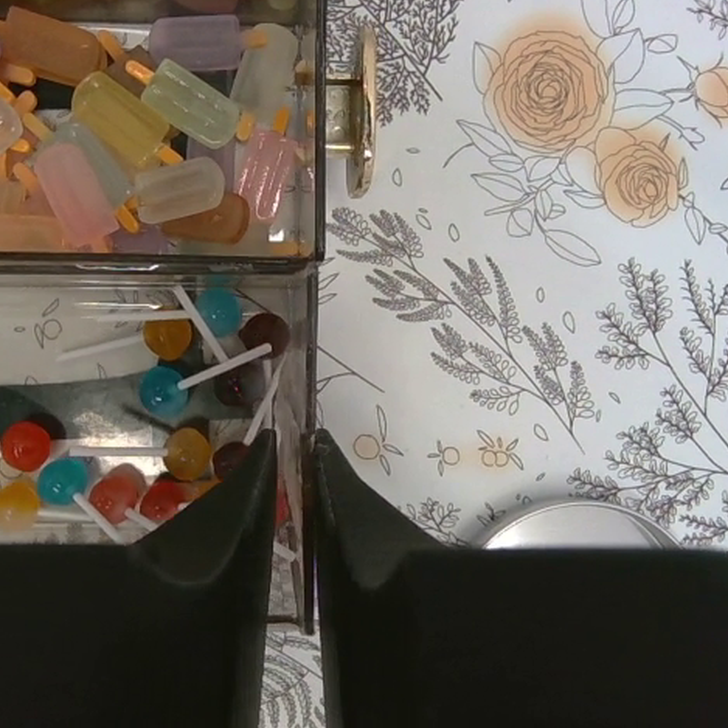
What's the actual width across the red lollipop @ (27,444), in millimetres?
14 mm
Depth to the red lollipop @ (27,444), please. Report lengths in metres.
0.180 m
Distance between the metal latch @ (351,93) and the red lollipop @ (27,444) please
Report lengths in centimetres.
13.7 cm
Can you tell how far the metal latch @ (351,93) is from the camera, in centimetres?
16.8 cm
